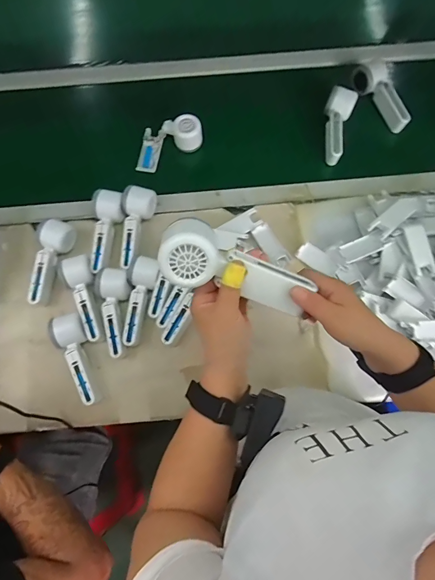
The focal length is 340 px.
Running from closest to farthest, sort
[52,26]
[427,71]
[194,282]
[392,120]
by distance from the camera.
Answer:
[194,282] → [392,120] → [427,71] → [52,26]

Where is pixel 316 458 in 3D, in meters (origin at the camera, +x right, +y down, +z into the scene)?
(0.076, 0.130, 0.265)

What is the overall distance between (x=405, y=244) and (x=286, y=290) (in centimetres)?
39.0

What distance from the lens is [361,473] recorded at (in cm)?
24.6

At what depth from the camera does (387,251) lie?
64.2 cm

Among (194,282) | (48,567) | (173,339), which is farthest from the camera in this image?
(173,339)

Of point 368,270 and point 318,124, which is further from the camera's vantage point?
point 318,124

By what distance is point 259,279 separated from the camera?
353mm

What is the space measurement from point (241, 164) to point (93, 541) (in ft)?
2.497

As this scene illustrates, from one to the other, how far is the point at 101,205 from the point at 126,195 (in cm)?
5.3

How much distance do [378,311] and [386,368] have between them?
280mm

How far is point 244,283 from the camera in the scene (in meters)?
0.353

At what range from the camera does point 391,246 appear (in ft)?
2.097

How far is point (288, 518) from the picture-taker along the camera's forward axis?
0.228 metres

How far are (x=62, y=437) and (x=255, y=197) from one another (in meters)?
0.646

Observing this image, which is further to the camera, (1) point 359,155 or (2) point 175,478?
(1) point 359,155

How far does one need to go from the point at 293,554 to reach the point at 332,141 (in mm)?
706

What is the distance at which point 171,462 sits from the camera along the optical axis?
14.40 inches

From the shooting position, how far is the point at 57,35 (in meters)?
1.360

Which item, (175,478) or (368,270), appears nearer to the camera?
(175,478)

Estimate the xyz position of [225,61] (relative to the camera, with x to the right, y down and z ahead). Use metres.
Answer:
(0.018, -0.516, 0.774)

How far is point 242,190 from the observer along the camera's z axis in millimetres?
694

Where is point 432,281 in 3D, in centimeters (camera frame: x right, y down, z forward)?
(38.9, -1.5, 62.2)
